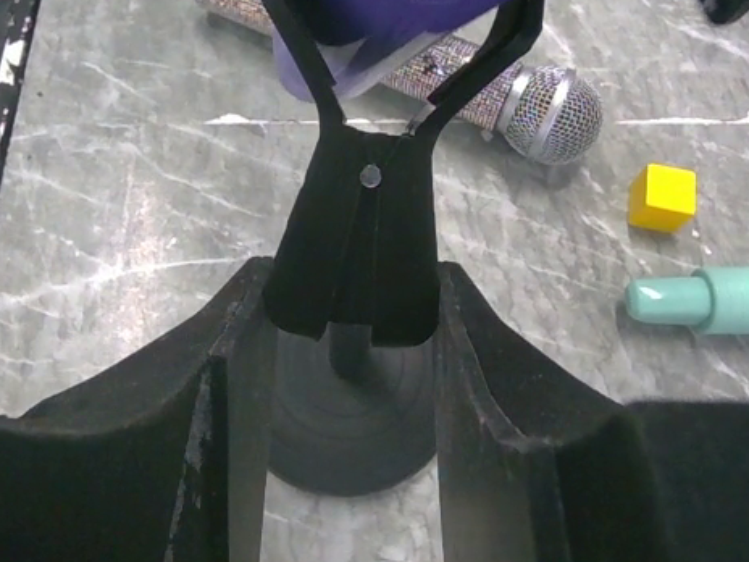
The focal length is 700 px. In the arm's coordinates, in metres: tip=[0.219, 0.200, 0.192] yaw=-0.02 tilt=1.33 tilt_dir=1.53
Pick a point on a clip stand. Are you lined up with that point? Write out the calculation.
Clip stand: at (349, 296)
Where the gripper would land if lowered straight down: (357, 280)
Gap right in the picture ≈ -0.002 m
Gap up in the picture ≈ -0.011 m
Picture right, in the arm's axes = (cos(yaw), sin(yaw)) = (cos(-0.02), sin(-0.02)) = (1.000, -0.020)
Picture up, in the arm's axes = (-sin(yaw), cos(yaw)) = (0.020, 1.000)
Move = gap right · picture right + gap up · picture up = -0.002 · (1.000, -0.020) + (-0.011) · (0.020, 1.000) = (-0.002, -0.011) m
New position = tip + move = (0.219, 0.200) + (-0.002, -0.011) = (0.217, 0.189) m
Distance to move = √((-0.002)² + (-0.011)²) = 0.011 m
Lined up (within 0.02 m)? 0.011 < 0.02, so yes
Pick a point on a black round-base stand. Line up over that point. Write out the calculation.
Black round-base stand: at (354, 441)
Where the gripper would land if lowered straight down: (357, 280)
Gap right in the picture ≈ 0.005 m
Gap up in the picture ≈ -0.011 m
Picture right, in the arm's axes = (cos(yaw), sin(yaw)) = (cos(-0.02), sin(-0.02)) = (1.000, -0.020)
Picture up, in the arm's axes = (-sin(yaw), cos(yaw)) = (0.020, 1.000)
Move = gap right · picture right + gap up · picture up = 0.005 · (1.000, -0.020) + (-0.011) · (0.020, 1.000) = (0.005, -0.011) m
New position = tip + move = (0.219, 0.200) + (0.005, -0.011) = (0.224, 0.189) m
Distance to move = √(0.005² + (-0.011)²) = 0.012 m
Lined up before the move (within 0.02 m)? 0.012 < 0.02, so yes
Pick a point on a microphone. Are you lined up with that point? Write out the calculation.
Microphone: at (539, 105)
Where the gripper would land if lowered straight down: (357, 280)
Gap right in the picture ≈ 0.091 m
Gap up in the picture ≈ 0.142 m
Picture right, in the arm's axes = (cos(yaw), sin(yaw)) = (cos(-0.02), sin(-0.02)) = (1.000, -0.020)
Picture up, in the arm's axes = (-sin(yaw), cos(yaw)) = (0.020, 1.000)
Move = gap right · picture right + gap up · picture up = 0.091 · (1.000, -0.020) + 0.142 · (0.020, 1.000) = (0.094, 0.140) m
New position = tip + move = (0.219, 0.200) + (0.094, 0.140) = (0.313, 0.340) m
Distance to move = √(0.094² + 0.140²) = 0.169 m
Lined up (within 0.02 m)? 0.169 ≥ 0.02, so no
